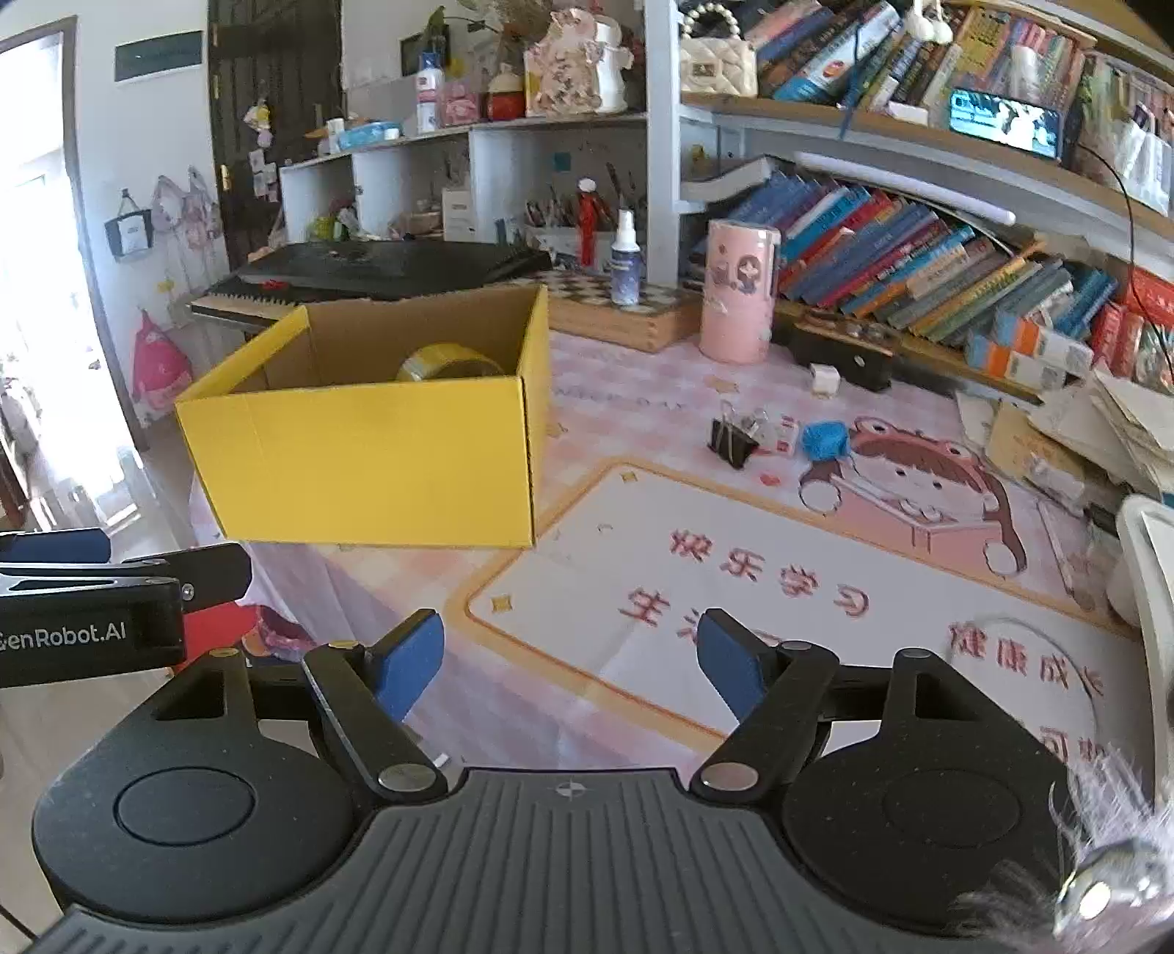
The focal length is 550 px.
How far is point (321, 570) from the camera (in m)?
0.36
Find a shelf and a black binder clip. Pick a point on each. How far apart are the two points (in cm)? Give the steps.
Shelf: at (954, 279), depth ≈ 56.1 cm
Black binder clip: at (731, 442), depth ≈ 42.6 cm
Gap across the image ≈ 45.8 cm
Depth gap = 56.1 − 42.6 = 13.5 cm
Distance = √(gap across the image² + depth gap²) = √(45.8² + 13.5²) = 47.7 cm
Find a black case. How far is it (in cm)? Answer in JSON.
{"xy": [844, 353], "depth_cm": 56.3}
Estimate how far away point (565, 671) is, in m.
0.27
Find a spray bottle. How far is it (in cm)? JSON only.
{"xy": [626, 257], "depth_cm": 61.6}
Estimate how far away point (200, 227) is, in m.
1.92
